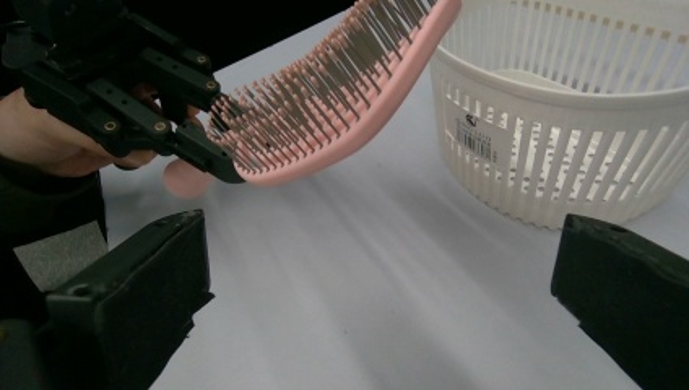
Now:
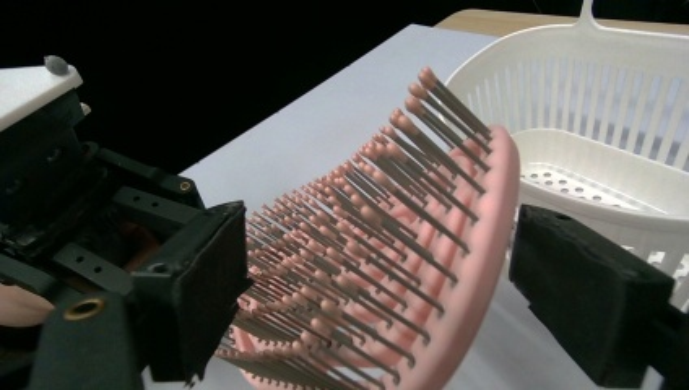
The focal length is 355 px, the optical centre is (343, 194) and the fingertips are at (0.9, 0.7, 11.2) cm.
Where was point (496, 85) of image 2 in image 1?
[478, 24]
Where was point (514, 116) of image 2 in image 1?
[490, 57]
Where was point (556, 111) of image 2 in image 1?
[525, 60]
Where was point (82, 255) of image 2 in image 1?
[111, 89]
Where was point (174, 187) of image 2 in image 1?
[193, 58]
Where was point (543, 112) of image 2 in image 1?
[514, 59]
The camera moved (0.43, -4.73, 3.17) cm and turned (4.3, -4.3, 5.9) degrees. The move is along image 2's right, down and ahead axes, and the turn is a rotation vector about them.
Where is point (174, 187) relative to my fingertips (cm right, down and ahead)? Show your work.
Same point in image 1: (193, 58)
Lens distortion: small
Without the rotation = (193, 58) rotated by (-4.3, 4.3, -5.9) degrees = (216, 105)
Parallax in y = 105 - 187 = -82 px
Pixels from centre = 105 - 194 = -89 px
Depth = (focal length * move down - pixels from centre * move ahead) / parallax = (355 * (-4.73) - (-89) * 3.17) / (-82) = (-1679.15 - (-282.13)) / (-82) = -1397.02 / (-82) = 17.0 cm
Right of the camera = (x - centre x) * depth / focal length = (174 - 343) * 17.0 / 355 = -8.1 cm
Down from the camera = (y - centre y) * depth / focal length = (187 - 194) * 17.0 / 355 = -0.3 cm
From the fingertips = (right, down, depth) - fingertips = (-8.1, -0.3, 17.0) - (0.9, 0.7, 11.2) = (-9.0, -1.0, 5.8) cm
Between the fingers? no
